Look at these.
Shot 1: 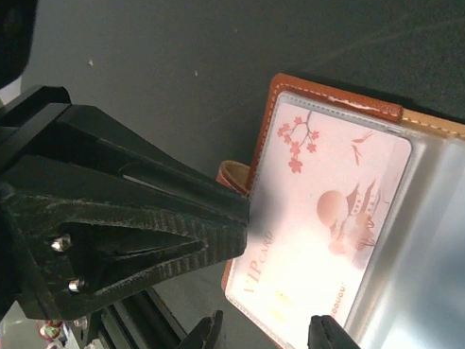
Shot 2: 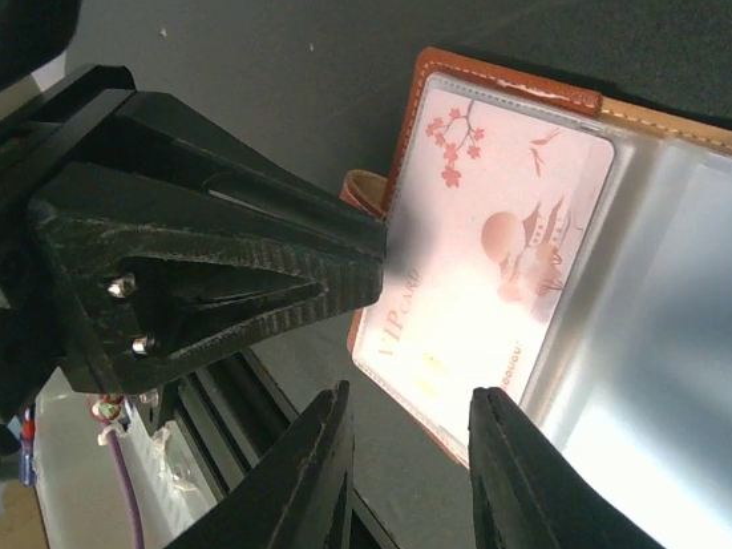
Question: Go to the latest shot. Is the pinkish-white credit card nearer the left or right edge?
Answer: right

